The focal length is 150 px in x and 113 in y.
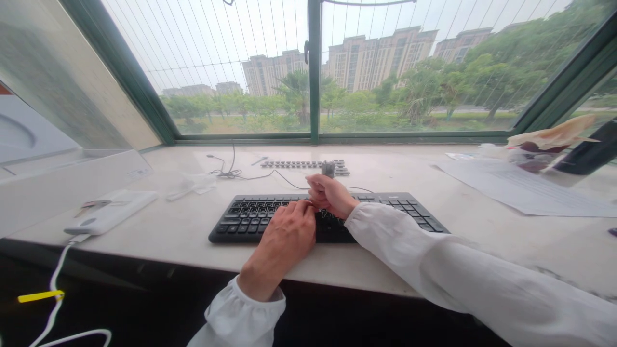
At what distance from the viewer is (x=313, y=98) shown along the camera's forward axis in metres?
0.659

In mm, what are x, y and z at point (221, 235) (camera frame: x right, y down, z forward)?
(-147, 153, 275)

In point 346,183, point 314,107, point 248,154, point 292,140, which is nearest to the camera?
point 346,183

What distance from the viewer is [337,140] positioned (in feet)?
2.660

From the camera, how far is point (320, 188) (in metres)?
0.271

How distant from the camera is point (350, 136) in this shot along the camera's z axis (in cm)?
79.7

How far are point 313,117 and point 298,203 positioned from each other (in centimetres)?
60.4

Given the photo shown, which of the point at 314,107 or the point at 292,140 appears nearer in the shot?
the point at 314,107

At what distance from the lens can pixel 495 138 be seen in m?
0.747

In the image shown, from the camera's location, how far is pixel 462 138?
747 millimetres

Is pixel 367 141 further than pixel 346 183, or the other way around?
pixel 367 141

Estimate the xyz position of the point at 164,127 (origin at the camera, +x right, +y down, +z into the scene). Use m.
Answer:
(-0.826, -0.360, 0.902)

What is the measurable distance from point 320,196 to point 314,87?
64.0 centimetres

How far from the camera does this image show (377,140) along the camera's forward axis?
802 mm

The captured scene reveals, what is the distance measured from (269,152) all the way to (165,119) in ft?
2.351

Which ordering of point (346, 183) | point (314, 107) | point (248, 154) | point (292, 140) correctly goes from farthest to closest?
point (292, 140)
point (248, 154)
point (314, 107)
point (346, 183)

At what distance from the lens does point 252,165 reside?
0.604 metres

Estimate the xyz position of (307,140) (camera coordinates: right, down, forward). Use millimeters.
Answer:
(45, -258, 910)

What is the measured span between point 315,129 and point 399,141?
454 mm

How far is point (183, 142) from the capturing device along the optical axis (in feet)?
3.264

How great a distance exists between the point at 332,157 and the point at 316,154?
80 mm

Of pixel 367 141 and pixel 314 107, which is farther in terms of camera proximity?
pixel 367 141

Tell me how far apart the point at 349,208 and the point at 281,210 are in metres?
0.118
